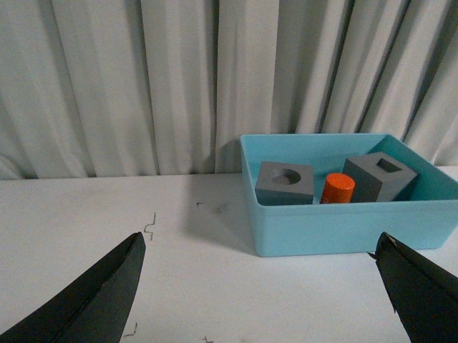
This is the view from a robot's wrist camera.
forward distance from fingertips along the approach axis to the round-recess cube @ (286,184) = 32.5cm.
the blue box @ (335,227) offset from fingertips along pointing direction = 23.5cm.
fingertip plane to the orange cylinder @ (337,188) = 30.1cm.
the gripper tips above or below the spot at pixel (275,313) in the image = Above.
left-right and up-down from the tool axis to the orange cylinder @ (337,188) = 16.3cm right, then 17.2cm down.
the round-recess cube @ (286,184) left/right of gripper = Right.
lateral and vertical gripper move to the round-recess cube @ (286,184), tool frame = 8.7cm right, then 17.9cm down.
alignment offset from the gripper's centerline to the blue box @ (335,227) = 14.3cm right, then 19.6cm down.
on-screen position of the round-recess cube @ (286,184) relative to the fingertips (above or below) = Above.
